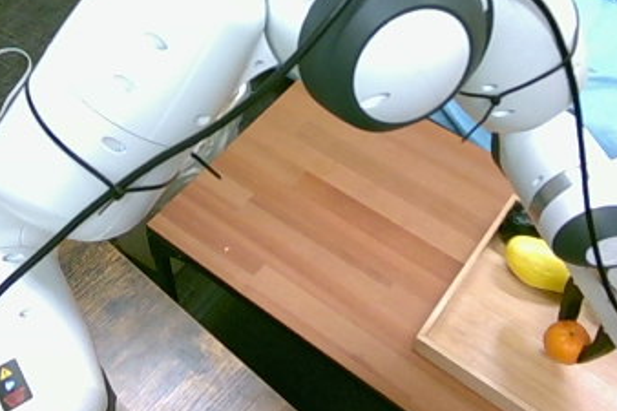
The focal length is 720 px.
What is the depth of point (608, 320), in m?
0.793
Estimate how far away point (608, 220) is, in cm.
64.3
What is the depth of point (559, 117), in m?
0.531
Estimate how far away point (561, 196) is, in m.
0.672
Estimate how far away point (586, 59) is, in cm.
51.5
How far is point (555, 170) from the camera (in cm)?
68.9
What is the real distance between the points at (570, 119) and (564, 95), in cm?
24.8
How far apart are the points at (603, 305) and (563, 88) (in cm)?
41.3
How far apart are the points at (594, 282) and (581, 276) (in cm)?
2.5
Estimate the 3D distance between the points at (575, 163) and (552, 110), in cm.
19.6
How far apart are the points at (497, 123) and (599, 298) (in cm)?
39.8
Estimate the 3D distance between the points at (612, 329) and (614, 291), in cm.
4.3
